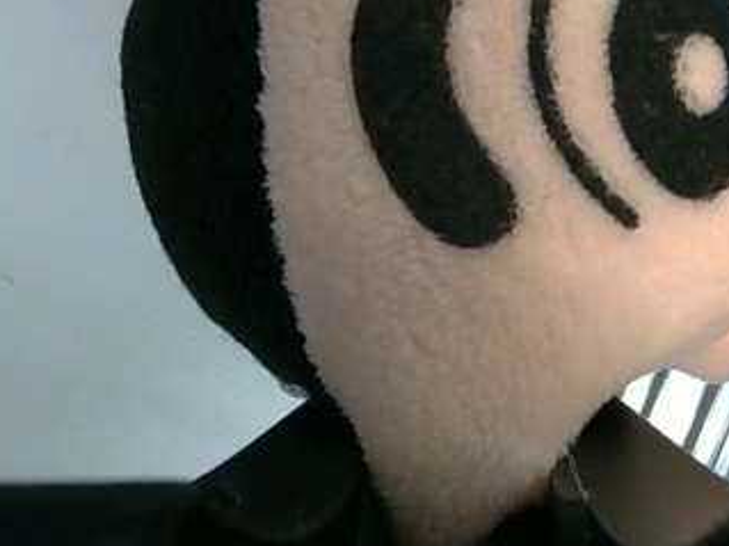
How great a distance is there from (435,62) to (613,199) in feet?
0.070

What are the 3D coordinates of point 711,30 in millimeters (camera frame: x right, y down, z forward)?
(34, -24, 83)

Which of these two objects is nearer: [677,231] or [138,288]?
[677,231]

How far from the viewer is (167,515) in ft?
0.117

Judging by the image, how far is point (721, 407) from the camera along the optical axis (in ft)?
1.444

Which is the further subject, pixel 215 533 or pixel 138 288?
pixel 138 288

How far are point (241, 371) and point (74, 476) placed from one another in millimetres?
82

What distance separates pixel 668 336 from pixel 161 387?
0.339 metres

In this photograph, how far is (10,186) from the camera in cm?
38.9

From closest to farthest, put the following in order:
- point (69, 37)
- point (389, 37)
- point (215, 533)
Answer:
point (215, 533), point (389, 37), point (69, 37)

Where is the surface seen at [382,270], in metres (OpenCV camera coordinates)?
(0.002, 0.000, 0.086)

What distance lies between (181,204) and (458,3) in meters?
0.035

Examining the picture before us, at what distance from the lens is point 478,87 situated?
0.265 feet

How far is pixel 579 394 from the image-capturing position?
0.292 feet

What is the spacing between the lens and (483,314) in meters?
0.086

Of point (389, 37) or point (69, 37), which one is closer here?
point (389, 37)

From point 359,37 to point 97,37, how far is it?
13.28 inches

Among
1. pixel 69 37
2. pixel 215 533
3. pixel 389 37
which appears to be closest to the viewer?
pixel 215 533

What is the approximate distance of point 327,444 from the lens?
91 millimetres

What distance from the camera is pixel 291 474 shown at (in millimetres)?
77

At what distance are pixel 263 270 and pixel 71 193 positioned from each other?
0.323 metres

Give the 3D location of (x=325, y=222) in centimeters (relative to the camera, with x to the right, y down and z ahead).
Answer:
(-0.4, -0.5, 8.6)

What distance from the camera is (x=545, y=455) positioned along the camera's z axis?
0.087m
